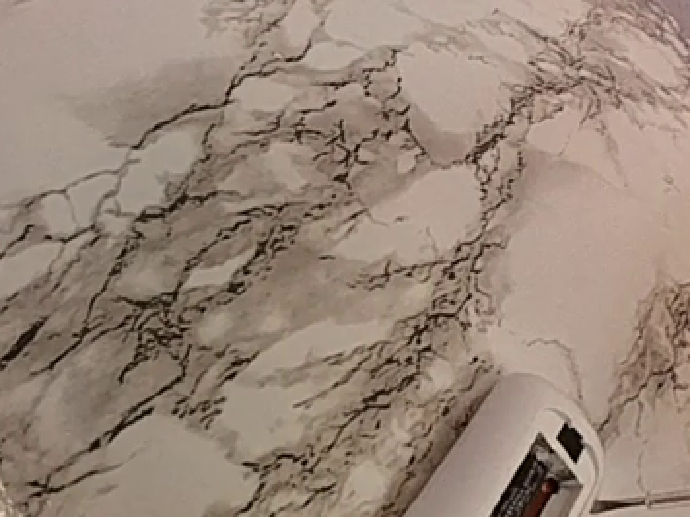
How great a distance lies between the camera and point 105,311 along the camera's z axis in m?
0.14

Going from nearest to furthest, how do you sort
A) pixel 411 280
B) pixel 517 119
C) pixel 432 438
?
pixel 432 438 < pixel 411 280 < pixel 517 119

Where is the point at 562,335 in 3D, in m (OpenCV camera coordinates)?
(0.076, 0.025, 0.219)

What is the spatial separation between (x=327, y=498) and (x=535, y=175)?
161 millimetres

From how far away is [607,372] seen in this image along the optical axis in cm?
22.4

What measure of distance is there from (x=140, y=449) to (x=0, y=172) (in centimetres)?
7.4

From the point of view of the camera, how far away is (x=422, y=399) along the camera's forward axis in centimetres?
17.4

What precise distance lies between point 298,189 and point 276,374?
0.06 metres

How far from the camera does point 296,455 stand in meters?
0.15

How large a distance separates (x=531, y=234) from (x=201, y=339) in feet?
0.45

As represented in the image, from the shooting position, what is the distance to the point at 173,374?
0.14m

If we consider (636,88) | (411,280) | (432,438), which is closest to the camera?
(432,438)

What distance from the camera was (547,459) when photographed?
161 millimetres

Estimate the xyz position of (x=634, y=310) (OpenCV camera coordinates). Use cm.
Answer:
(11.9, 1.8, 25.2)

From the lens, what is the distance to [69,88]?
16.3cm

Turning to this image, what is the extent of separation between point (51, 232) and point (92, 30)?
0.07 m

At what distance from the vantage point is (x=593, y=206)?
26.9cm

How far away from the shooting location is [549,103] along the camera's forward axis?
0.955 feet

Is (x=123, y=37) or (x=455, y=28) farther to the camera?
(x=455, y=28)

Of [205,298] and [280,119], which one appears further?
[280,119]

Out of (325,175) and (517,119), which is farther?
(517,119)

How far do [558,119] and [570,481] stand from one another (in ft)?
0.59

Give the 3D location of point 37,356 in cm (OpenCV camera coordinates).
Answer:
(-6.5, 2.0, 12.7)
